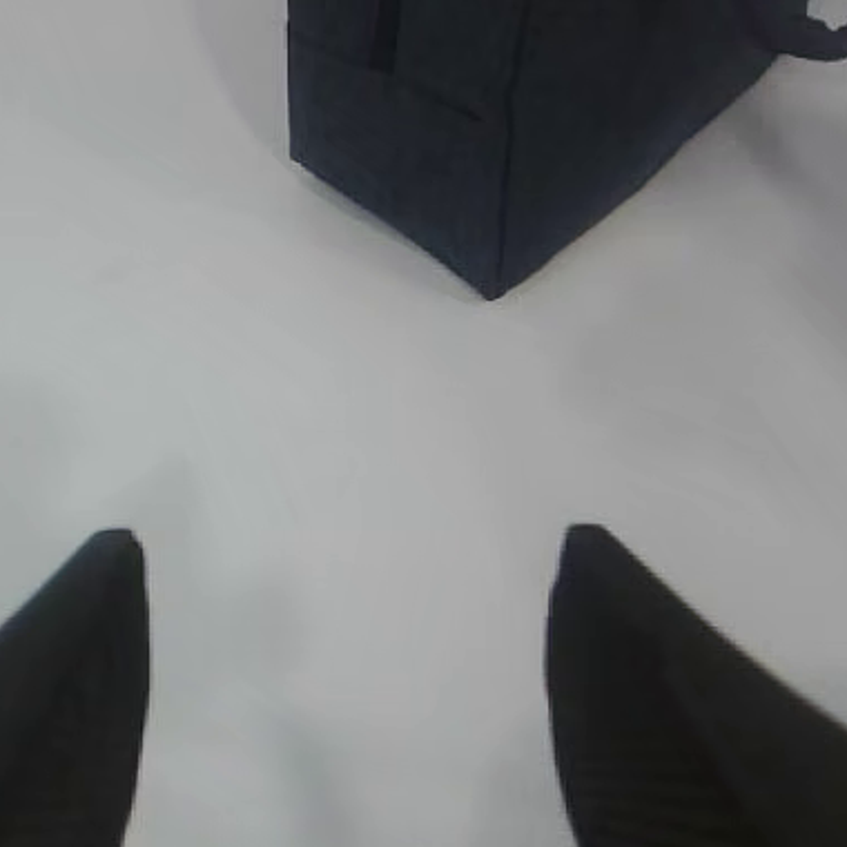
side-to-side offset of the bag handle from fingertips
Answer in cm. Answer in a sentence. It's 13.8cm to the right.
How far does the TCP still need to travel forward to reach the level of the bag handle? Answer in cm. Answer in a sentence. That'd be 25.5cm.
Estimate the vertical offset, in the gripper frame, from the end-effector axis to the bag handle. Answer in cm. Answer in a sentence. It's 3.3cm up.
